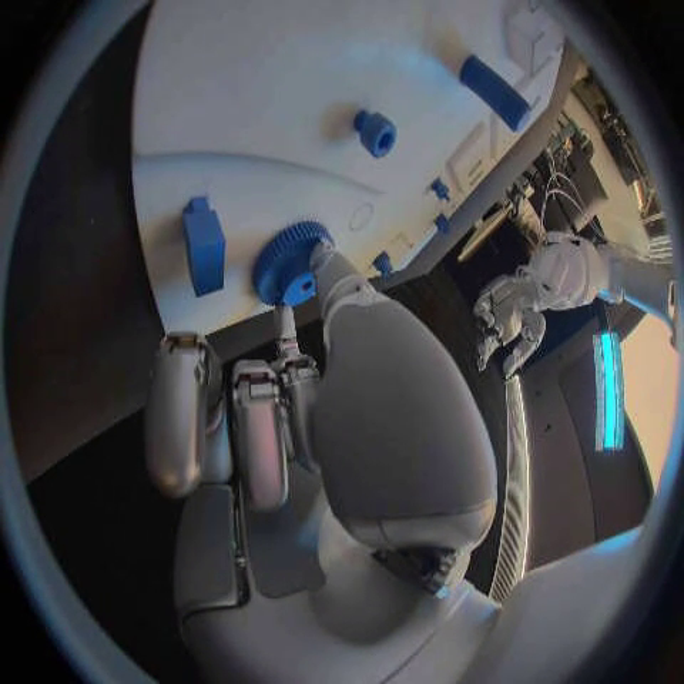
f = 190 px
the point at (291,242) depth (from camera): 9.9 cm
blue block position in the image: (205,242)
